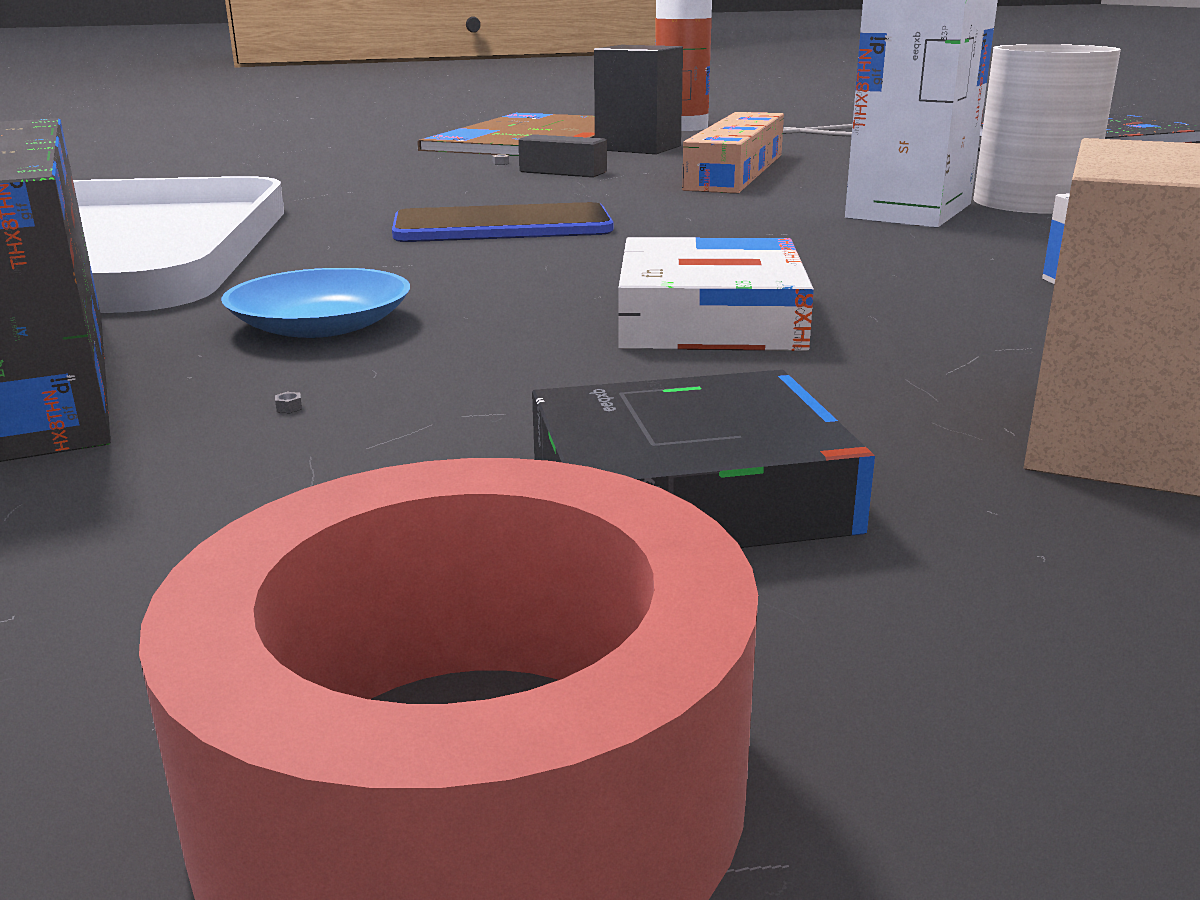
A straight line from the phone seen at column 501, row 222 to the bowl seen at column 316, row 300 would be seven inches long.
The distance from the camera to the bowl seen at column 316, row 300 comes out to twenty-one inches.
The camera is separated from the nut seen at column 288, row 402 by sixteen inches.
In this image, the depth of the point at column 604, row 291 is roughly twenty-two inches.
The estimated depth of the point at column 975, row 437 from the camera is fifteen inches.
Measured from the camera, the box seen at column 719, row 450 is twelve inches away.
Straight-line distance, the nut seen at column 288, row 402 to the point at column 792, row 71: sixty inches.
